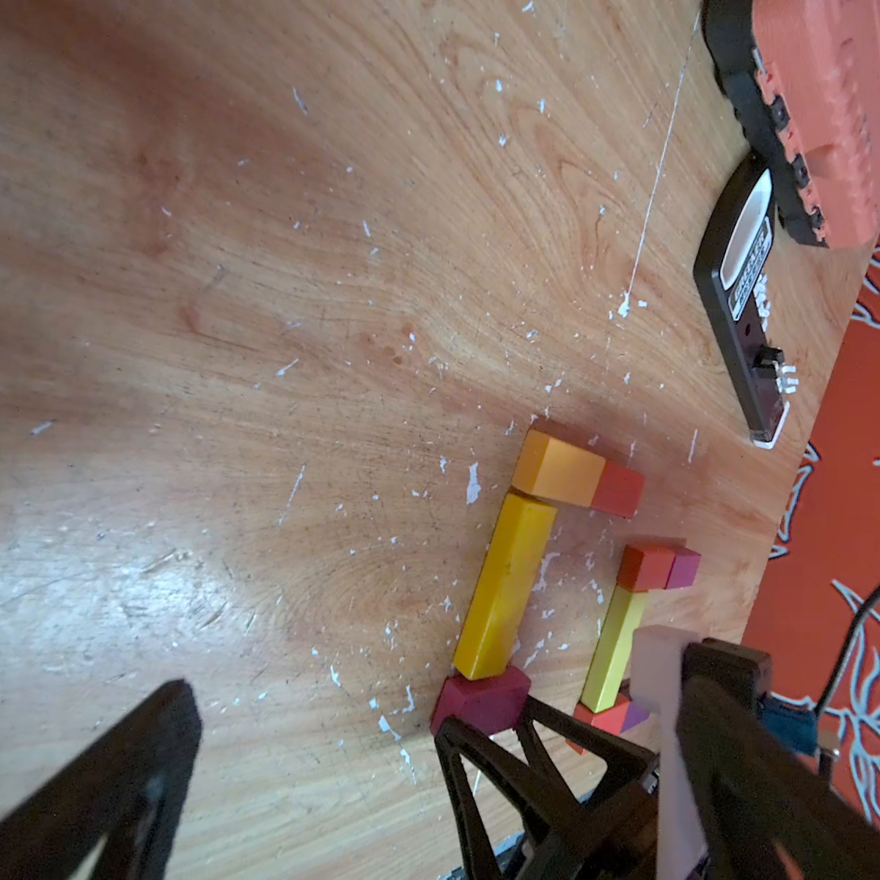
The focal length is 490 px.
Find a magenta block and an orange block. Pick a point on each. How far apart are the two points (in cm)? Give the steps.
Magenta block: at (480, 702), depth ≈ 26.1 cm
Orange block: at (557, 471), depth ≈ 25.7 cm
Gap across the image ≈ 12.1 cm
Depth gap = 26.1 − 25.7 = 0.4 cm
Distance = √(gap across the image² + depth gap²) = √(12.1² + 0.4²) = 12.1 cm
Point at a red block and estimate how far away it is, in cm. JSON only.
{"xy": [620, 493], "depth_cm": 30.7}
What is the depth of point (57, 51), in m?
0.111
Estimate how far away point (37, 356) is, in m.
0.121
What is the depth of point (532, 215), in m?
0.222
